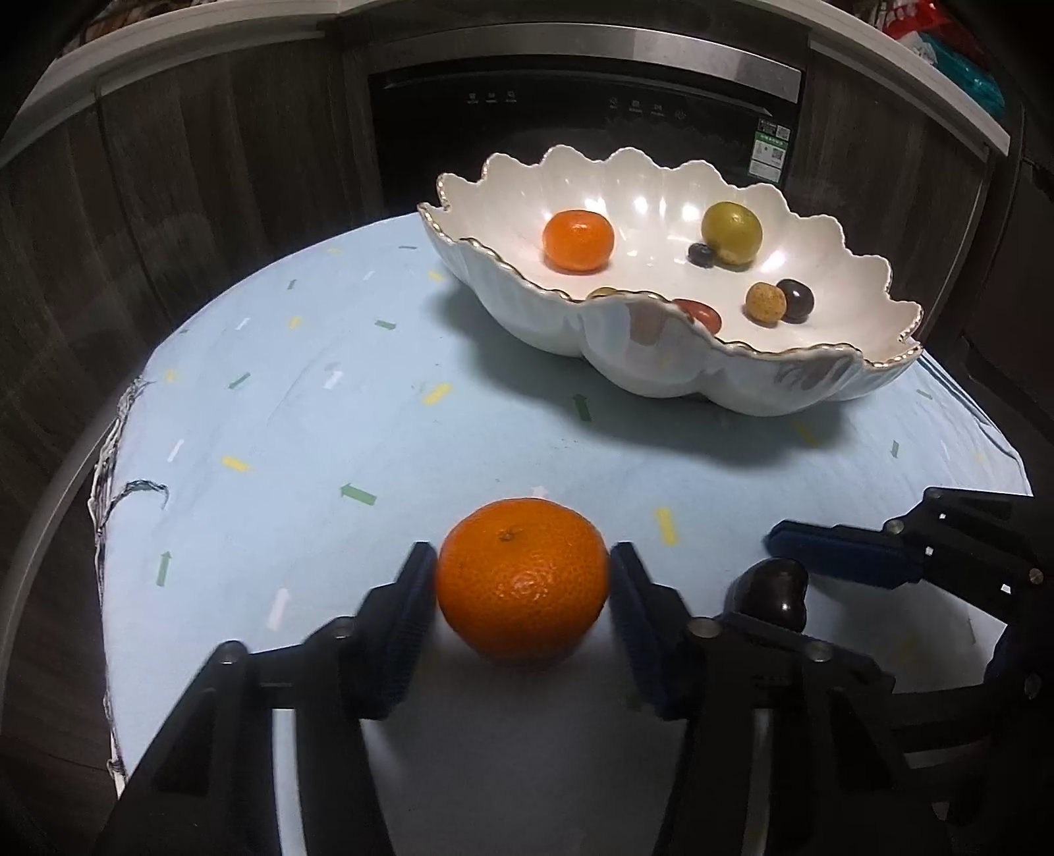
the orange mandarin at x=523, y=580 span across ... 4.4 cm
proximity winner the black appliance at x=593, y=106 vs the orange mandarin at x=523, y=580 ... the orange mandarin
